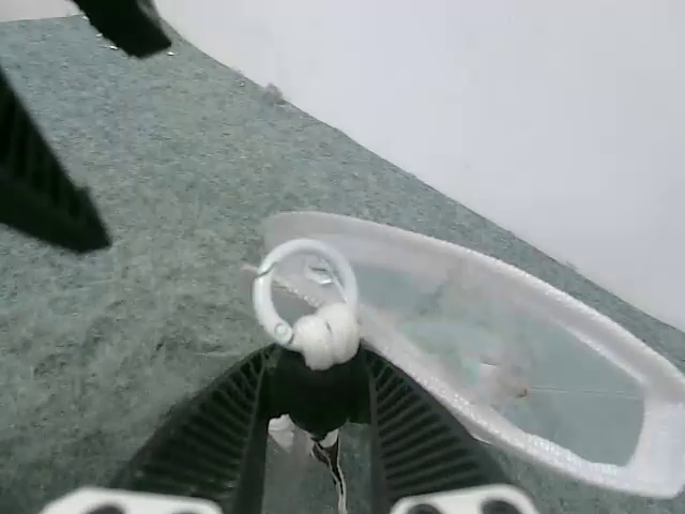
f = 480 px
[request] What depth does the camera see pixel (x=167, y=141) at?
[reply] The camera sees pixel (x=167, y=141) at a depth of 18.2 inches.
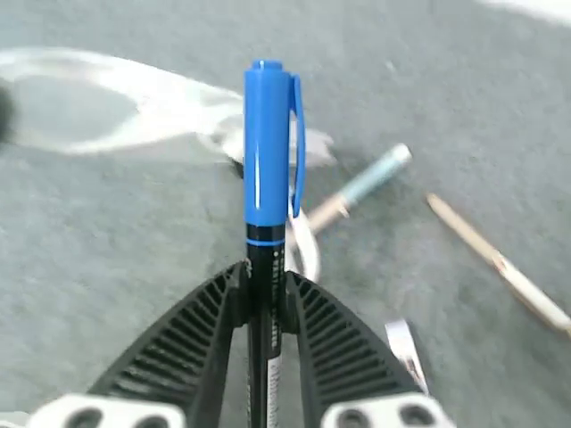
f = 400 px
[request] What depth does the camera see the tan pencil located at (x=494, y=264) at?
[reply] The camera sees the tan pencil located at (x=494, y=264) at a depth of 11.8 inches.
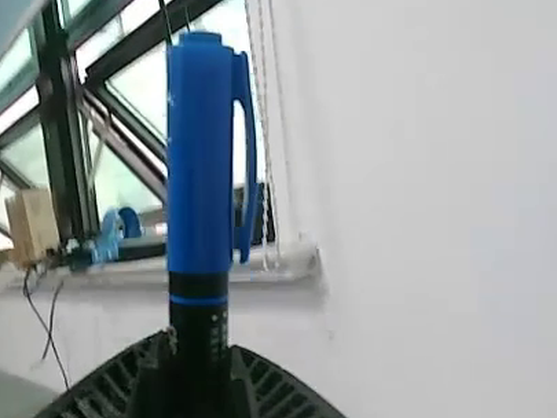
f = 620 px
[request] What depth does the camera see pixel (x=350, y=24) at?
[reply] The camera sees pixel (x=350, y=24) at a depth of 22.2 inches.
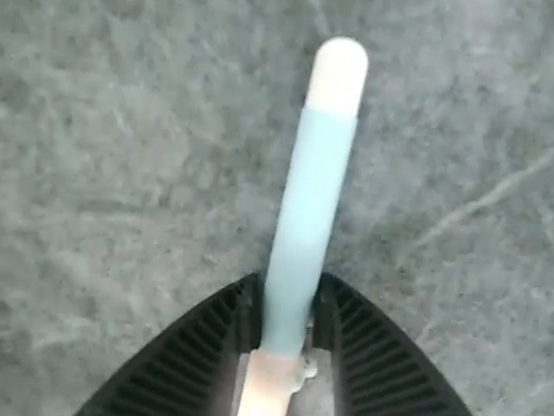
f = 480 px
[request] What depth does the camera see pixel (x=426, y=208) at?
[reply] The camera sees pixel (x=426, y=208) at a depth of 4.8 inches.
